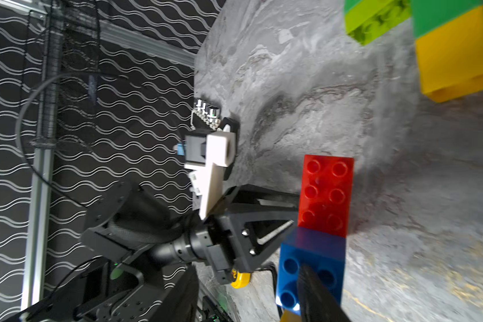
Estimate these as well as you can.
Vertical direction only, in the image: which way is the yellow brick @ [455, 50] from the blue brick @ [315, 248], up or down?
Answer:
Up
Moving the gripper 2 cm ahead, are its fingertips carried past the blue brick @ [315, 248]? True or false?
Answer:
True
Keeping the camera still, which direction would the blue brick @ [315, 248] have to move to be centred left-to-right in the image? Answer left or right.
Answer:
Left
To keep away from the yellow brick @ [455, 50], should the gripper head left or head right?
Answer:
Left
